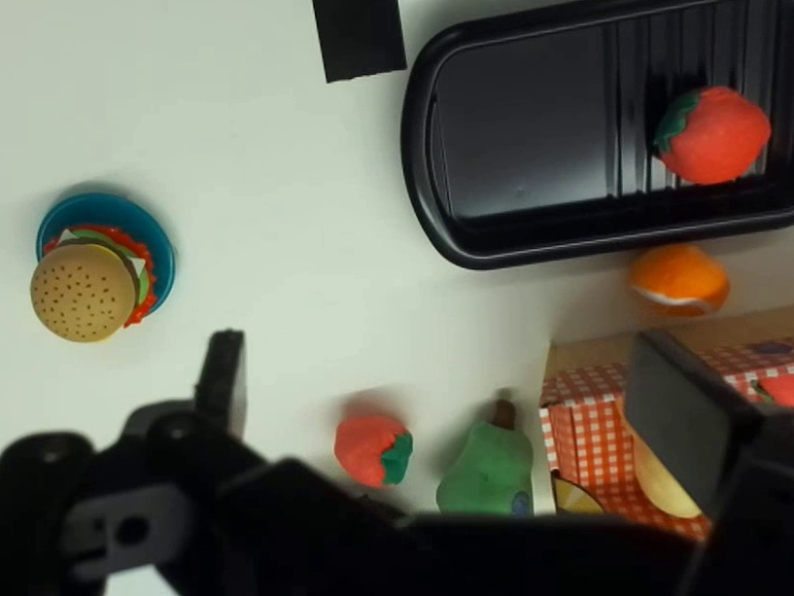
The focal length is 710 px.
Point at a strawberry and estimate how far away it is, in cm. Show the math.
Location: (720, 136)
Endpoints: (668, 108), (753, 165)
Size in pixels = √((753 − 668)² + (165 − 108)²) = 102 px
Actual size ≈ 5.7 cm
Distance from the camera = focal length × actual size ÷ size in pixels = 710 × 5.7 ÷ 102 = 39.7 cm
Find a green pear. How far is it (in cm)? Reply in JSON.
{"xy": [487, 472], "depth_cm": 49.9}
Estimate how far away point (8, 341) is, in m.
0.553
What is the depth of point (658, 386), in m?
0.145
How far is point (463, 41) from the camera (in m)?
0.397
